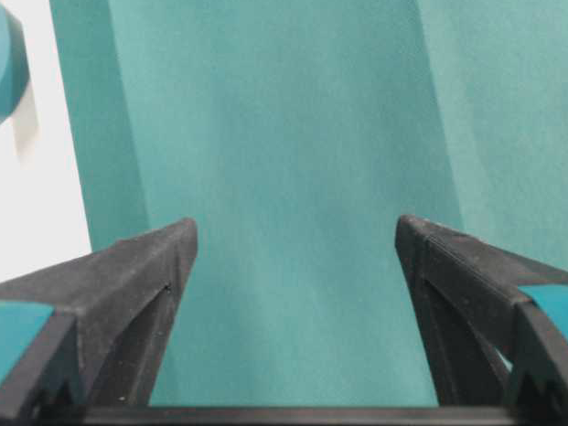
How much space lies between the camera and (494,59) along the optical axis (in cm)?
24.2

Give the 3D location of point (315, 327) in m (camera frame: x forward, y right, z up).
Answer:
(0.234, 0.012, -0.046)

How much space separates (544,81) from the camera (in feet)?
0.783

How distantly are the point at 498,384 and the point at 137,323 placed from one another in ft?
0.267

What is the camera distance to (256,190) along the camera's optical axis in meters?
0.243

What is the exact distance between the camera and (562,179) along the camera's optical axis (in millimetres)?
233

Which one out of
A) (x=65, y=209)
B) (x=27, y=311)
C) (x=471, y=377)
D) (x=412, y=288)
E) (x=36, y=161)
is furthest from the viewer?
(x=36, y=161)

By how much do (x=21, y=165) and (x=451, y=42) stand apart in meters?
0.191

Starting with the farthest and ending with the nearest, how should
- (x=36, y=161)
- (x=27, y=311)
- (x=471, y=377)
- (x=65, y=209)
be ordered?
(x=36, y=161), (x=65, y=209), (x=471, y=377), (x=27, y=311)

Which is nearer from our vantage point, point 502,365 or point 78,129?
point 502,365

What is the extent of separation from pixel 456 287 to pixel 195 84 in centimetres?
16.6

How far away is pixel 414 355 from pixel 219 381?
78 millimetres

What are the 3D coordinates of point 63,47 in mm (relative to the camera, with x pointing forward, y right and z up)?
(258, -99, 74)

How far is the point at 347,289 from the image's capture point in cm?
23.5

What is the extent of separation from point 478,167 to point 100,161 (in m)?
0.159

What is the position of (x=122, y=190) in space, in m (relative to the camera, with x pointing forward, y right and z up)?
(0.247, -0.069, 0.010)

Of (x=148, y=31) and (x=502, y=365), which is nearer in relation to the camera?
(x=502, y=365)

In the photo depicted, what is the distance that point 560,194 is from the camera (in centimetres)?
23.2

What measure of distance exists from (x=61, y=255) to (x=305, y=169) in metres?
0.101

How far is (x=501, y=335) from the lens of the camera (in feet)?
0.334

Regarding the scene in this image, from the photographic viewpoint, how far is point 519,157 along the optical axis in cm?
23.6

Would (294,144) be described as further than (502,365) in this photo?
Yes

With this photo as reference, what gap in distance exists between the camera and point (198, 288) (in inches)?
9.42
